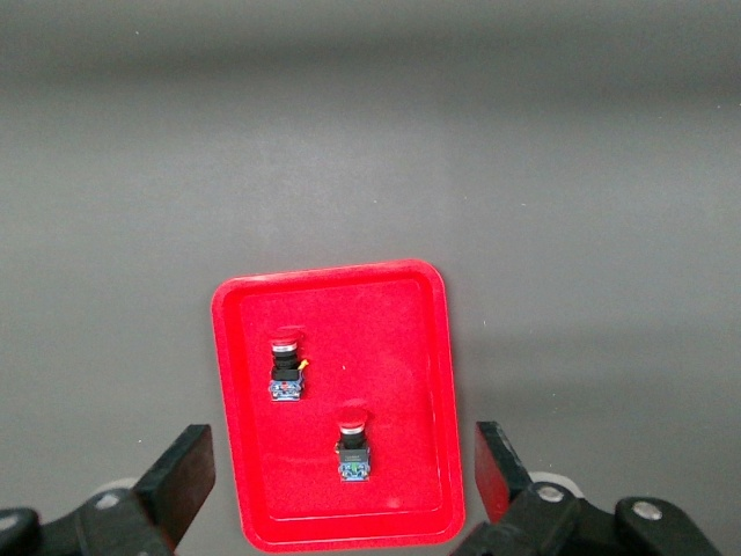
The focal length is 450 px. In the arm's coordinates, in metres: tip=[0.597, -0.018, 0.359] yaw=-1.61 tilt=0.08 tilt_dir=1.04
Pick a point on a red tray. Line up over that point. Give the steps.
Red tray: at (372, 321)
Spot straight below the gripper: (387, 320)
Error right in the image ~ -0.018 m
Error up in the image ~ -0.001 m
Image right, in the arm's axes = (cos(yaw), sin(yaw)) = (cos(-1.61), sin(-1.61)) = (-0.039, -0.999)
Image up, in the arm's axes = (-sin(yaw), cos(yaw)) = (0.999, -0.039)
Move = error right * image right + error up * image up = -0.018 * (-0.039, -0.999) + (-0.001) * (0.999, -0.039) = (0.000, 0.018) m
New position = tip + move = (0.597, -0.018) + (0.000, 0.018) = (0.597, 0.000) m
Distance to move = sqrt(0.000**2 + 0.018**2) = 0.018 m
Already lined up (within 0.02 m)? 0.018 < 0.02, so yes
